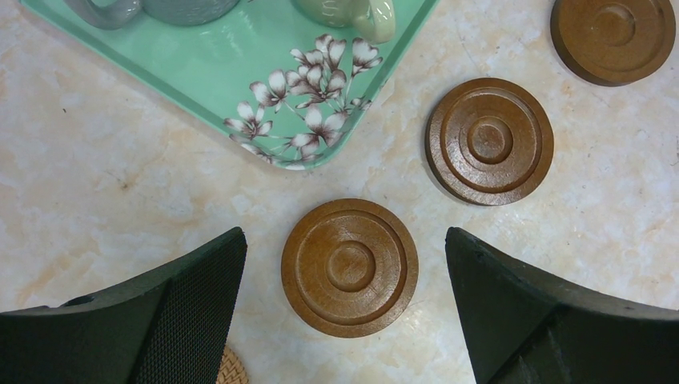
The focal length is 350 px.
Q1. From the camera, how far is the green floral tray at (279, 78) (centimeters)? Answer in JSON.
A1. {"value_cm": 28.8}

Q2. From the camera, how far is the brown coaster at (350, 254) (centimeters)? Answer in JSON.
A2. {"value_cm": 27.9}

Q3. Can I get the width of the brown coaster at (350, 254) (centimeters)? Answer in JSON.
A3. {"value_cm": 10.8}

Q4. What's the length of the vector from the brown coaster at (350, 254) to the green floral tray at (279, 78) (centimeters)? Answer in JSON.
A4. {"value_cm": 15.7}

